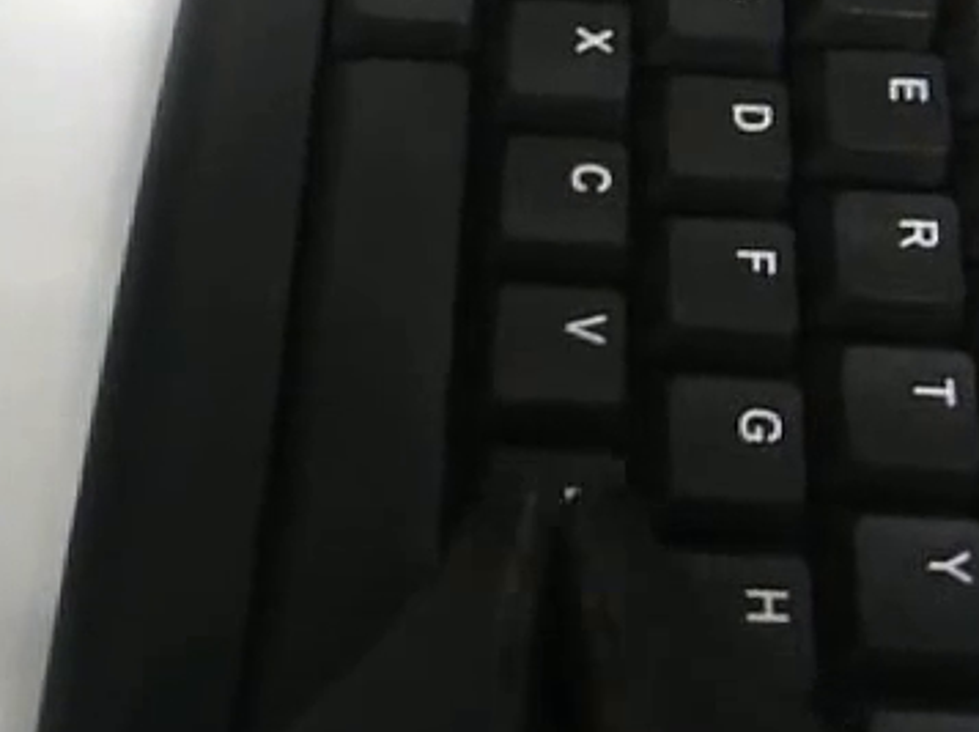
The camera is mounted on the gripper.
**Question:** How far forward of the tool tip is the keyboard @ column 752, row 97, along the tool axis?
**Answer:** Around 2.3 in forward.

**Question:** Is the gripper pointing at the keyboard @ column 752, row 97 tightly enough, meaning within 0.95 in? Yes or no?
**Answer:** No.

